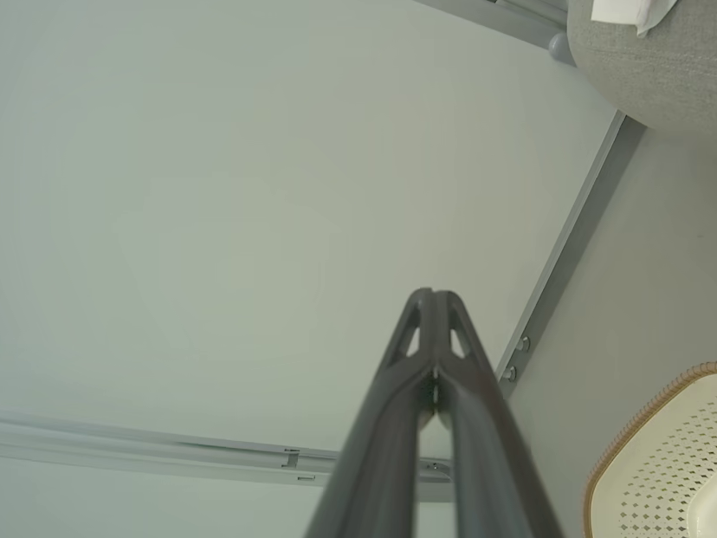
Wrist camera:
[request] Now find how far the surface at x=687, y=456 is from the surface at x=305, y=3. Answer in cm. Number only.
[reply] 77.4
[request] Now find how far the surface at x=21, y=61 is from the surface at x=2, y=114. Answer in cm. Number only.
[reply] 9.4
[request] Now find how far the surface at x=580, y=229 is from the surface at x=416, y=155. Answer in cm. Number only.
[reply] 37.9
